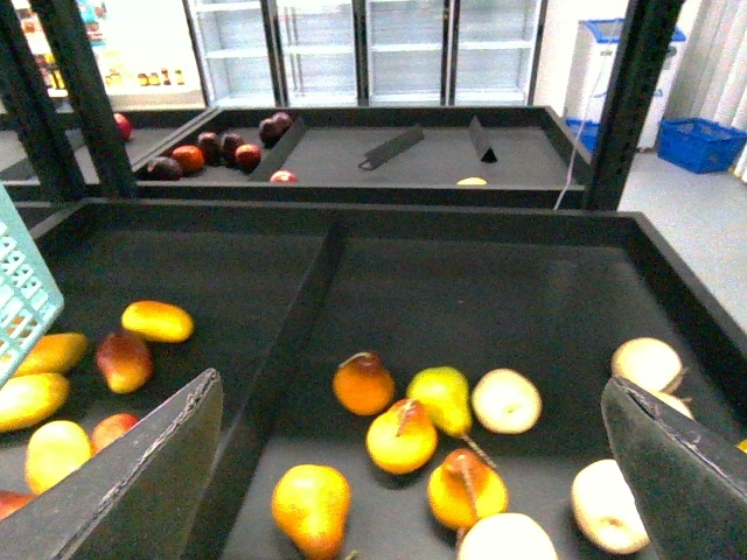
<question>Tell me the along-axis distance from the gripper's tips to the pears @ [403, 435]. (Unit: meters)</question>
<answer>0.281</answer>
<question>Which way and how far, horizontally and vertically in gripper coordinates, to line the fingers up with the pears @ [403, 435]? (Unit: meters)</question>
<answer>right 0.023, down 0.326</answer>
